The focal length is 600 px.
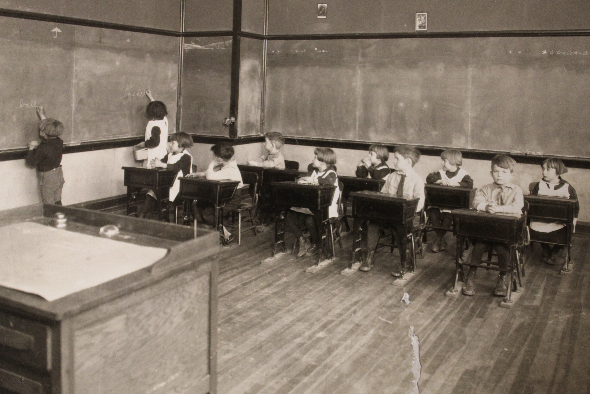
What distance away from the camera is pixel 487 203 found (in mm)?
4641

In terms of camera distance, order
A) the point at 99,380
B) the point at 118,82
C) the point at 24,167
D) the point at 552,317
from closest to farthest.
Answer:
the point at 99,380 < the point at 552,317 < the point at 24,167 < the point at 118,82

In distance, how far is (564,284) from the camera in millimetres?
4977

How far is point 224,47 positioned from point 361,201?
3749mm

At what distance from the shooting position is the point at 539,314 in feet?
14.1

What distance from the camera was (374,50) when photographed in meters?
7.69

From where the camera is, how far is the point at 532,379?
327 centimetres

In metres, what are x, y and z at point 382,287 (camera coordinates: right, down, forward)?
(0.71, 0.73, 4.82)

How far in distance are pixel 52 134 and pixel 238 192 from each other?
190cm

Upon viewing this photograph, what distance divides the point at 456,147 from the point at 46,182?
15.5ft

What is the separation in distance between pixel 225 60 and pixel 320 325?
4.80 metres

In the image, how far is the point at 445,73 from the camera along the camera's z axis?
7297 mm

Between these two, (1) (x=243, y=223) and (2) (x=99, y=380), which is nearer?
(2) (x=99, y=380)

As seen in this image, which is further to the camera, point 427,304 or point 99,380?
point 427,304

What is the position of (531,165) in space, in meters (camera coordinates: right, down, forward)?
(2.77, -0.36, 6.97)

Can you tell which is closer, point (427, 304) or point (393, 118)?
point (427, 304)

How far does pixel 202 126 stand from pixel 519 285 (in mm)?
4757

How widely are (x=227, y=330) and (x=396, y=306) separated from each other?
1308 mm

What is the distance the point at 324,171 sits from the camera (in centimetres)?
553

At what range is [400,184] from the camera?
17.0 ft

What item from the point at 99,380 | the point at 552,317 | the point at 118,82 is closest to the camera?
the point at 99,380

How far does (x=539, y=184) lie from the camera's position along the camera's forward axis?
18.2ft

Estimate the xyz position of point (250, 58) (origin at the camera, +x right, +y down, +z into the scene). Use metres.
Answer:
(-0.60, -1.89, 8.12)
